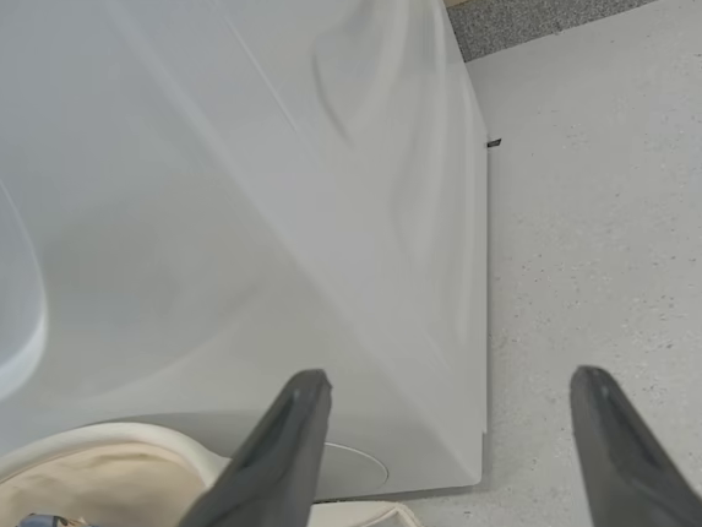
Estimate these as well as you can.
Is it more than 0.73 metres from the camera to point (4, 397)?
A. Yes
B. No
B

Is it more than 0.17 metres from the camera to point (134, 255)?
A. Yes
B. No
A

Is it more than 0.8 metres from the camera to point (408, 321)?
A. No
B. Yes
A

